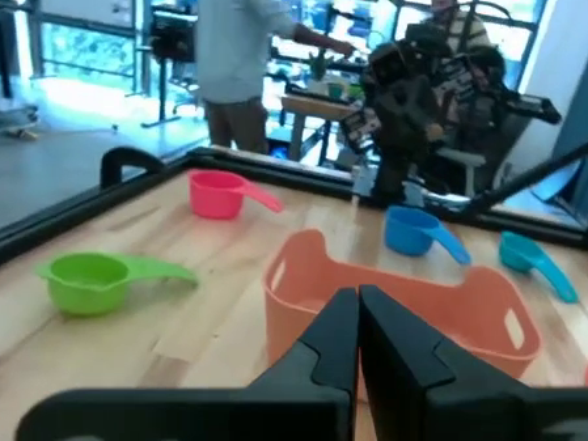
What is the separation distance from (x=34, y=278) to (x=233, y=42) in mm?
1454

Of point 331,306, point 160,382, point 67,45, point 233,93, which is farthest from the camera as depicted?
point 67,45

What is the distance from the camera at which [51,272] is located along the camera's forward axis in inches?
15.01

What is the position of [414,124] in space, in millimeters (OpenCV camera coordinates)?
(167, -132, 580)

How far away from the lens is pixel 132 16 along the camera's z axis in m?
3.943

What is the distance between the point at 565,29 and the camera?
317.9 cm

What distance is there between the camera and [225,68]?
67.29 inches

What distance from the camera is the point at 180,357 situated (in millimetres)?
354

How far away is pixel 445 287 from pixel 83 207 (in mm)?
447

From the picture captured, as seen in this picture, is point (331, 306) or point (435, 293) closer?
point (331, 306)

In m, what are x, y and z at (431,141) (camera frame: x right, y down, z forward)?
(0.200, -0.114, 0.606)

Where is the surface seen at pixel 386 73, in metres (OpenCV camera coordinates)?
(0.130, -0.204, 0.587)

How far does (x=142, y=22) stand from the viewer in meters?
3.929

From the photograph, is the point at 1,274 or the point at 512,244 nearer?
the point at 1,274

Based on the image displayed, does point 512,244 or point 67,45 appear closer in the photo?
point 512,244

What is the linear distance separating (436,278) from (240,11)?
4.753 feet

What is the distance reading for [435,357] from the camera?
0.065 m

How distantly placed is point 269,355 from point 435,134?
0.404 m

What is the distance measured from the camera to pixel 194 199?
629 mm

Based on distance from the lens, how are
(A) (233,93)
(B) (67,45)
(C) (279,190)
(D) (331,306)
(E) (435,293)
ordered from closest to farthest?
(D) (331,306) → (E) (435,293) → (C) (279,190) → (A) (233,93) → (B) (67,45)

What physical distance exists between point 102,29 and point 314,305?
14.525 feet

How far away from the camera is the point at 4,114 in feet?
10.217

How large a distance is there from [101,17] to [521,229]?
14.190ft
